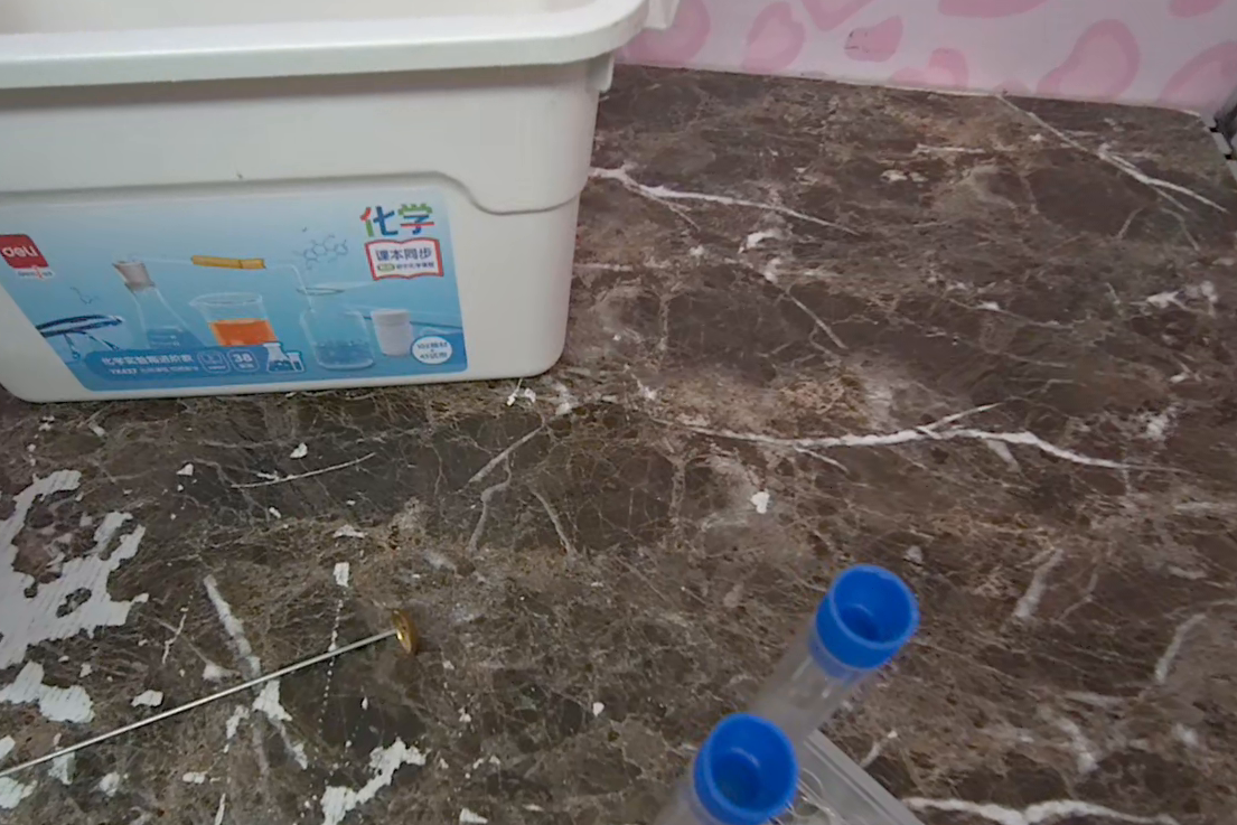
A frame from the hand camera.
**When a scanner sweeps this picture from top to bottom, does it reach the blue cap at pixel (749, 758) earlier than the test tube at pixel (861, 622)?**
no

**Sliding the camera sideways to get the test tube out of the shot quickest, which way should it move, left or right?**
left

